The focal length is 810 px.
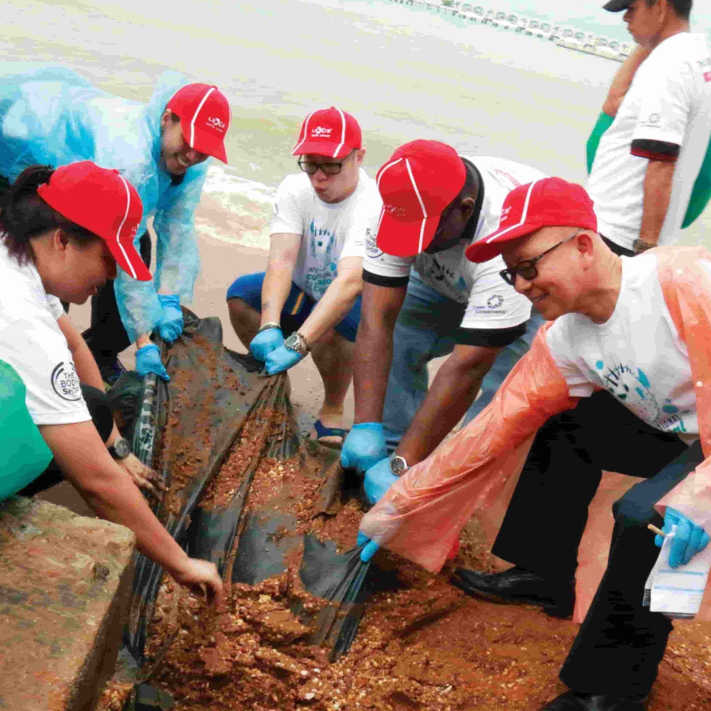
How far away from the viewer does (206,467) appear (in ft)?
7.97

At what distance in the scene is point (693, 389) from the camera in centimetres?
178

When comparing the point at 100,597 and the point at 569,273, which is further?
the point at 569,273

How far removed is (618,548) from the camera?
1782 millimetres

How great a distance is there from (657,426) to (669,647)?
75 cm

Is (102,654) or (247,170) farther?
(247,170)

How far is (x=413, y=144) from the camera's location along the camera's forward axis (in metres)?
2.23

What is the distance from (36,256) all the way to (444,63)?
48.2 feet

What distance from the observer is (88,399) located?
222cm

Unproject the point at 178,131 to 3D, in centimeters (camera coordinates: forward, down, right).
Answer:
(278, -77, -61)

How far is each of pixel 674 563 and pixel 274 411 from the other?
1399 mm

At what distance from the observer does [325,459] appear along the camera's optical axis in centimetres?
261

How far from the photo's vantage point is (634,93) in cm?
279

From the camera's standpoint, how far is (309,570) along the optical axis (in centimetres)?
223

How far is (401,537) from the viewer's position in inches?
87.9

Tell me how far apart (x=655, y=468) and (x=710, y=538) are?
1.71ft

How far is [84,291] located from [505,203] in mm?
990

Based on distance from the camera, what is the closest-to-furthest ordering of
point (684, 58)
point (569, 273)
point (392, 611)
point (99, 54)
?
point (569, 273) → point (392, 611) → point (684, 58) → point (99, 54)

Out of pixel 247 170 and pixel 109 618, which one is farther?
pixel 247 170

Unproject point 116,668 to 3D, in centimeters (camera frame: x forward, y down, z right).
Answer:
(185, 72, -55)

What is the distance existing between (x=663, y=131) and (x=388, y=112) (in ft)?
24.8

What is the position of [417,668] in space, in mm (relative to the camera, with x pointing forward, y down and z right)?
(2080, 801, 159)

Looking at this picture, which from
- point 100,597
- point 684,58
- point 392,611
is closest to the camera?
point 100,597
